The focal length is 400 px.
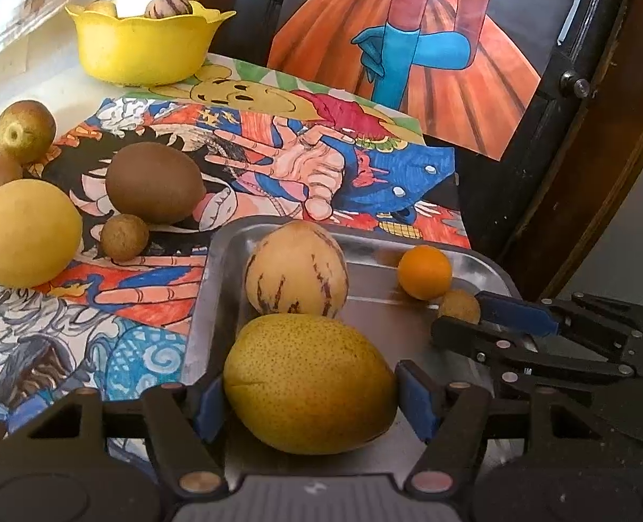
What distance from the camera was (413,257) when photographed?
230 mm

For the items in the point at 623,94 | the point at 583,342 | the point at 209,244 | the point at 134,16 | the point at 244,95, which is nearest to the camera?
the point at 583,342

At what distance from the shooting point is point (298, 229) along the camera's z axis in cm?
18.4

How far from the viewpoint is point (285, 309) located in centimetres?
17.9

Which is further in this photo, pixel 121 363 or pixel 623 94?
pixel 623 94

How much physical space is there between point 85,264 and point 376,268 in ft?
0.581

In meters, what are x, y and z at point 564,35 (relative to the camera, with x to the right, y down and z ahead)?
(0.551, -0.516, 0.662)

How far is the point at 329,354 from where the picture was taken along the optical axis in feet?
0.406

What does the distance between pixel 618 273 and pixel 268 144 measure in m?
0.658

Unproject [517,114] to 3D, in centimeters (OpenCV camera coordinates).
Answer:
(45.8, -34.6, 79.8)

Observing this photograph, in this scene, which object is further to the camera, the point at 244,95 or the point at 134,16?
the point at 244,95

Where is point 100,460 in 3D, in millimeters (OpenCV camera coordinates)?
(-40, 36, 57)

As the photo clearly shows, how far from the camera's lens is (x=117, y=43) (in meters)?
0.342

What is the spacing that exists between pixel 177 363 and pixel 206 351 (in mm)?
17

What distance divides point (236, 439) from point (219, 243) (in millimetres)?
114

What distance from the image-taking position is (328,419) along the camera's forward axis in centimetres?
11.8

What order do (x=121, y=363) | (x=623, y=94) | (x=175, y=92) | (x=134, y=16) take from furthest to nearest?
(x=623, y=94)
(x=175, y=92)
(x=134, y=16)
(x=121, y=363)

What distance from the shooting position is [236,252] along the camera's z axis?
21.9 cm

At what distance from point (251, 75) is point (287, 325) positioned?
0.497 meters

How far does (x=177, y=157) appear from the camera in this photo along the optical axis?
0.224 m

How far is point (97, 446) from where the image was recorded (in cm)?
6.2

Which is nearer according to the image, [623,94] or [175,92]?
[175,92]

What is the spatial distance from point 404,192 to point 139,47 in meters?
0.322
